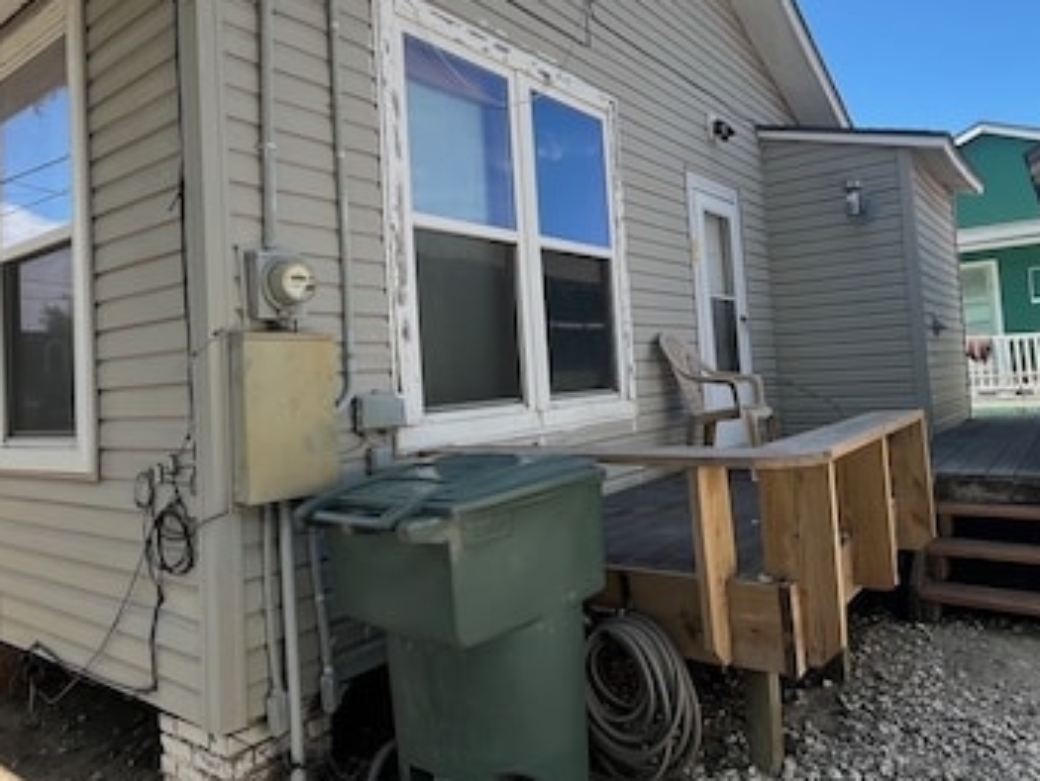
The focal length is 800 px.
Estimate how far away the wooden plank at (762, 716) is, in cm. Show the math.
Endpoints: (760, 671), (769, 775)
Real span ≈ 37.8 cm
Span in pixels = sqrt((769 - 760)^2 + (775 - 671)^2) = 104 px
Distance from the camera = focal length * real span / span in pixels = 800 * 37.8 / 104 = 290.8 cm
